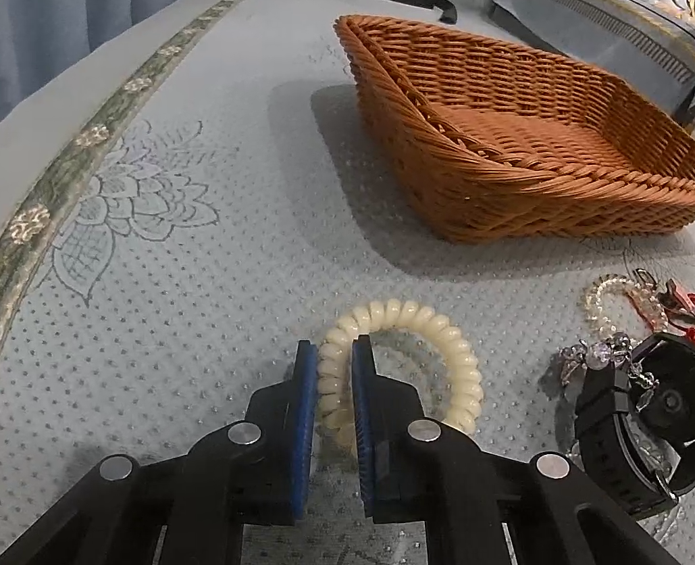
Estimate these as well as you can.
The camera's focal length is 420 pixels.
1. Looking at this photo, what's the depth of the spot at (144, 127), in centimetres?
22.8 cm.
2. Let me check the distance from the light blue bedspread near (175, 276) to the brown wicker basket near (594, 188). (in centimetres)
16.8 cm.
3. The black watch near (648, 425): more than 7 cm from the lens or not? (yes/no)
Yes.
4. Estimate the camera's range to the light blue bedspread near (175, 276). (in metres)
0.155 m.
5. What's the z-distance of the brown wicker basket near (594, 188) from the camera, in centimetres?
13.8 cm.
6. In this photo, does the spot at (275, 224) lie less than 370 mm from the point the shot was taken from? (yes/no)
Yes.
